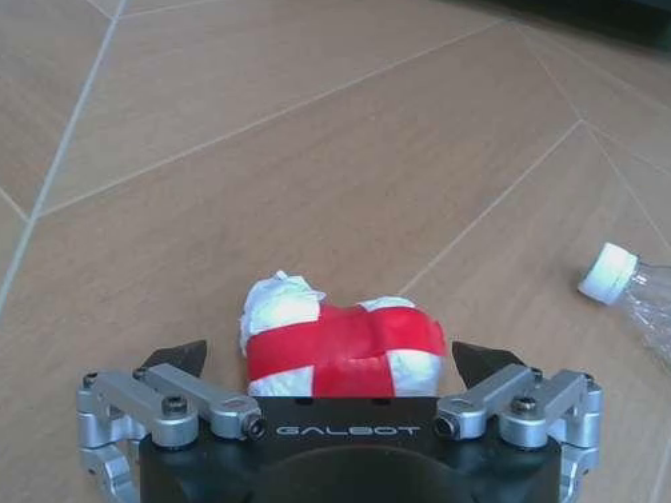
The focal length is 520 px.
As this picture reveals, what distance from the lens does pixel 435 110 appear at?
0.40m

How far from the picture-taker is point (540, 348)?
27.6 centimetres

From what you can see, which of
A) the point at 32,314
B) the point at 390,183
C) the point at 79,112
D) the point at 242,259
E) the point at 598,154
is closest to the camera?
the point at 32,314

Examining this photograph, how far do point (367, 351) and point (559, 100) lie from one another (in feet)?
1.31

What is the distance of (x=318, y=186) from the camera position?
0.997 feet

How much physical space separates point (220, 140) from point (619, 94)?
0.43 m

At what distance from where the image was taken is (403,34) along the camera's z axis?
18.62 inches

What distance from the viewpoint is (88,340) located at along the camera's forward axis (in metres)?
0.20

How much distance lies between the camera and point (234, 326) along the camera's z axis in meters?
0.23

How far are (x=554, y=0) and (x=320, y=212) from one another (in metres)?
0.57

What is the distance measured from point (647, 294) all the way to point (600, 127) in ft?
0.70

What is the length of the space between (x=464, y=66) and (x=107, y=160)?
0.33 m

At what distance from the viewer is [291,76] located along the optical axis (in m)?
0.37

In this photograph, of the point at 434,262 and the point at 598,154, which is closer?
the point at 434,262

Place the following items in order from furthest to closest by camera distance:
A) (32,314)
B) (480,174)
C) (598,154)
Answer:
(598,154)
(480,174)
(32,314)

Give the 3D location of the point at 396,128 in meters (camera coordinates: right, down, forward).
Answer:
(0.043, -0.087, 0.368)

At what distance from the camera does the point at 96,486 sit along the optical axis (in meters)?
0.17

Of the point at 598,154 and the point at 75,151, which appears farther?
the point at 598,154

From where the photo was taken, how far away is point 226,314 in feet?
0.76

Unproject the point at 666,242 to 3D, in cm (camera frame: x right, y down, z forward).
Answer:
(23.4, -0.7, 38.1)

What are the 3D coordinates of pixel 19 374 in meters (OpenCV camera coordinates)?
(-0.118, 0.046, 0.188)

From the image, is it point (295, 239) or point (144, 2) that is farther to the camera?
point (144, 2)

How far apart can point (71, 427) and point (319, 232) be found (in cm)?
14.9
